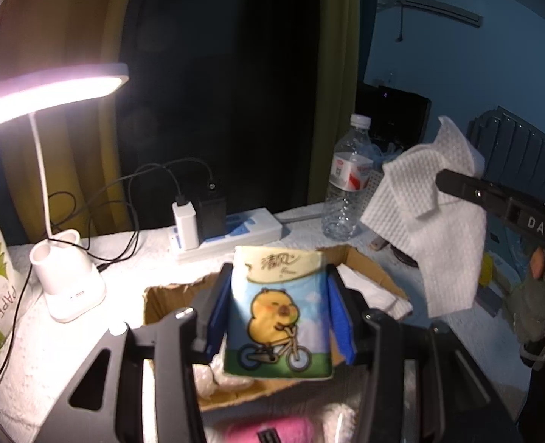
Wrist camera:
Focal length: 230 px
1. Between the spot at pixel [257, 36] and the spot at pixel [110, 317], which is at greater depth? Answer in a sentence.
Between the spot at pixel [257, 36] and the spot at pixel [110, 317], the more distant from the lens is the spot at pixel [257, 36].
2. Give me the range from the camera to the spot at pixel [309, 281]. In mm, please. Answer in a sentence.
From the look of it, the spot at pixel [309, 281] is 105 mm from the camera.
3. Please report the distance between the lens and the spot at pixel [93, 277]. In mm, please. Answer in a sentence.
Along the camera's viewing axis, the spot at pixel [93, 277] is 255 mm out.
